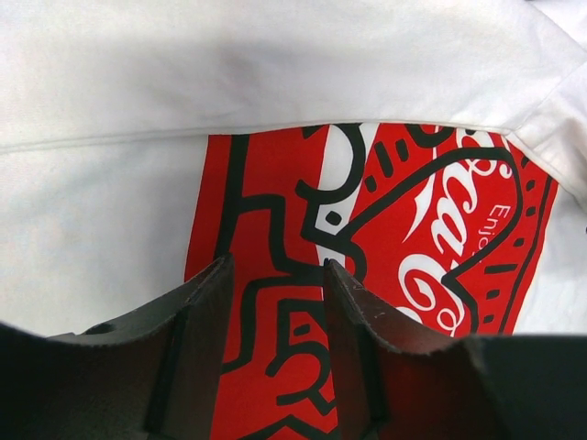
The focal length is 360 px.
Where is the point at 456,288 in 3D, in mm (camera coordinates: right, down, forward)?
(107, 43, 234)

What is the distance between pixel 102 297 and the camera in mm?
142

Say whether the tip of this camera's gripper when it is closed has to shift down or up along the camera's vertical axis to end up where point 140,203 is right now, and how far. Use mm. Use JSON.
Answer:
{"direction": "up", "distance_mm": 25}

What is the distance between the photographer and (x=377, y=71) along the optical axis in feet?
0.544

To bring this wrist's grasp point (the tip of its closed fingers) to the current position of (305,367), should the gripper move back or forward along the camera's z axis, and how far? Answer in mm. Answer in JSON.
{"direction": "forward", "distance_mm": 47}

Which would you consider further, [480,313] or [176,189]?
[480,313]

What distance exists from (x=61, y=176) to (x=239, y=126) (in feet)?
0.220

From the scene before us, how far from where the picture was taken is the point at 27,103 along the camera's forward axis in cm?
11.5

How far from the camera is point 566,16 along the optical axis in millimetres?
208

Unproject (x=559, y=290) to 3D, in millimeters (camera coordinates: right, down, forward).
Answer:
(224, 57, 297)

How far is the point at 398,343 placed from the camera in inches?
2.59

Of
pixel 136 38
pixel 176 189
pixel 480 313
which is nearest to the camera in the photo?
pixel 136 38

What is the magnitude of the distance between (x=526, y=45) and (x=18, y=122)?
0.227 m

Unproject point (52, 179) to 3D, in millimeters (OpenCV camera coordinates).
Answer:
(-83, -15, 123)

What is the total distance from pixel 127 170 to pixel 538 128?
0.760 feet

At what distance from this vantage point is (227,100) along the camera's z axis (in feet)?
0.463

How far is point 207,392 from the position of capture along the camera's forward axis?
0.352 feet

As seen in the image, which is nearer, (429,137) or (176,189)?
(176,189)

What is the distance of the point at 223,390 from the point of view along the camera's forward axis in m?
0.177

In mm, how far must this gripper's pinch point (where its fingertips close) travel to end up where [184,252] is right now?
40

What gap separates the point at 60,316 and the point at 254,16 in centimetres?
13.8

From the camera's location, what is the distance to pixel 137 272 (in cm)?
14.5

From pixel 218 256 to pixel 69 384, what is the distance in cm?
11.0

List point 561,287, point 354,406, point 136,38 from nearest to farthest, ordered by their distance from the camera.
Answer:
point 354,406 < point 136,38 < point 561,287

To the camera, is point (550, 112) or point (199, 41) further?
point (550, 112)

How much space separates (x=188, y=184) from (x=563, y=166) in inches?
10.16

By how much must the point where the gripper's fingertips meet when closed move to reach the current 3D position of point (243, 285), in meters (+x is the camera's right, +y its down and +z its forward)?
(-0.017, 0.011, 0.016)
